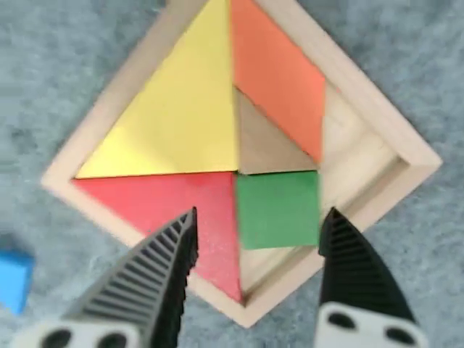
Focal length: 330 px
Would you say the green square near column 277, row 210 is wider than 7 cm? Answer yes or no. no
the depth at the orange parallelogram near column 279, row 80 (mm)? The depth is 128 mm.
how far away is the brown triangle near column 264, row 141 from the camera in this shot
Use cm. About 13.7 cm from the camera.
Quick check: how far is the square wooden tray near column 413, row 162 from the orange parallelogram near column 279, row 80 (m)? Around 0.064 m, point to point.
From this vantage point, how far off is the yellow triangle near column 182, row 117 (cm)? Depth: 13.6 cm.
